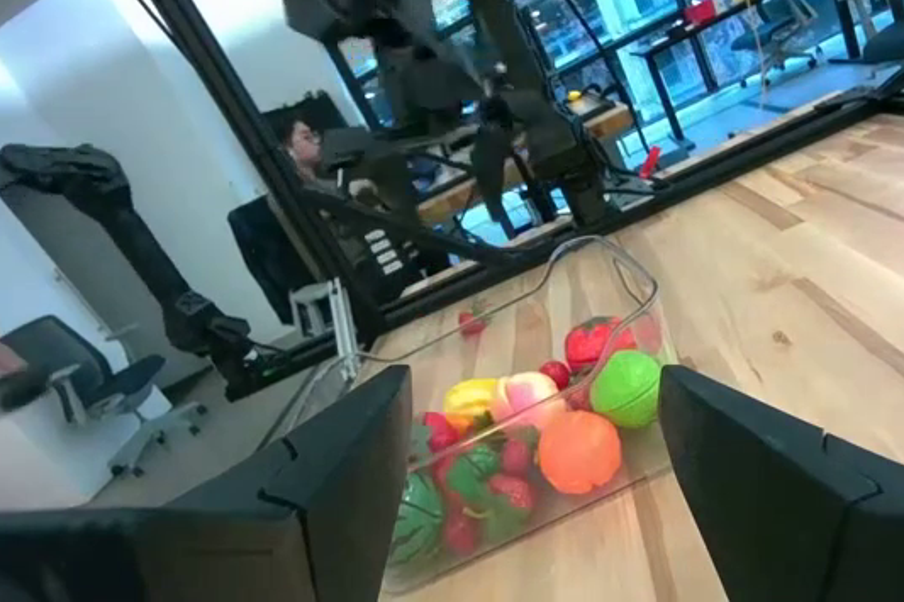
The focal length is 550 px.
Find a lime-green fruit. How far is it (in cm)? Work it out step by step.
Pixel: (626, 382)
Edge pixels: (622, 425), (627, 351)
Size in the image = √((627 − 622)² + (425 − 351)²) = 74 px
Real size ≈ 4.2 cm
Distance from the camera = focal length × real size ÷ size in the image = 550 × 4.2 ÷ 74 = 31.2 cm
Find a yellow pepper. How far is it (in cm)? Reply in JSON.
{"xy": [468, 399], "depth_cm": 37.3}
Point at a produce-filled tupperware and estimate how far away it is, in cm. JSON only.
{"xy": [528, 448], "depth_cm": 30.9}
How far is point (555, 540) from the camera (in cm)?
32.3
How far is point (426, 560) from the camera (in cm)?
33.3
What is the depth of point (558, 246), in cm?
76.4
